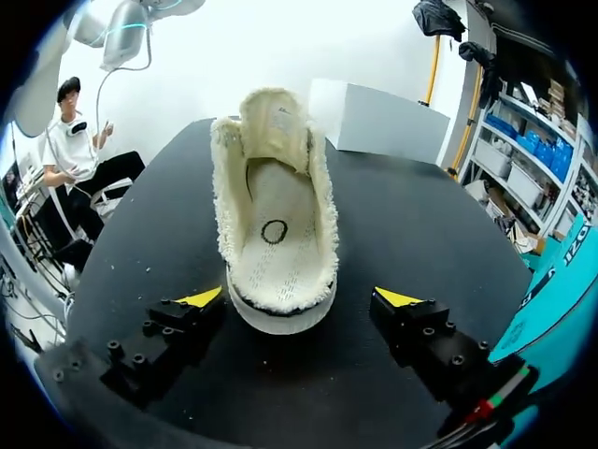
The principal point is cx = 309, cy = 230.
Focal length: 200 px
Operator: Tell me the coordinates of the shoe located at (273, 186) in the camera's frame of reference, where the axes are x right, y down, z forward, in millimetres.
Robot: (-33, -42, 225)
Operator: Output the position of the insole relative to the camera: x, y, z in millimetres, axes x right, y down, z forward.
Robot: (-15, 31, 146)
